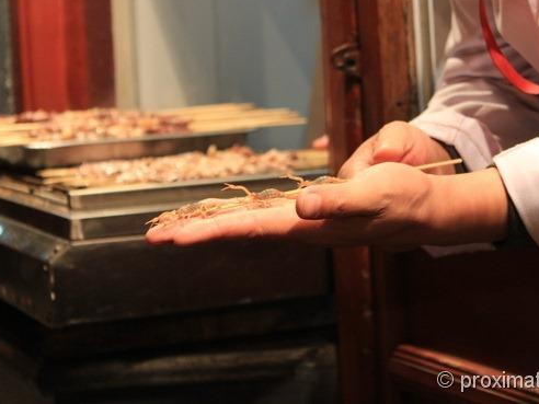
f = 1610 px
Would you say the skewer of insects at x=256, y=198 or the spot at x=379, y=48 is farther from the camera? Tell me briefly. The spot at x=379, y=48, I'd say.
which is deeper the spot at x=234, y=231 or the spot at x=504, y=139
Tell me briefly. The spot at x=504, y=139.
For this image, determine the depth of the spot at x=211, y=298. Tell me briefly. Roughly 54.8 inches from the viewpoint.
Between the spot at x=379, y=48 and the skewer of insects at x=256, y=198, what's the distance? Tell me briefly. Straight line: 11.4 inches.
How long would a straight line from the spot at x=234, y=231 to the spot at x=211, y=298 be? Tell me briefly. Straight line: 18.3 inches.
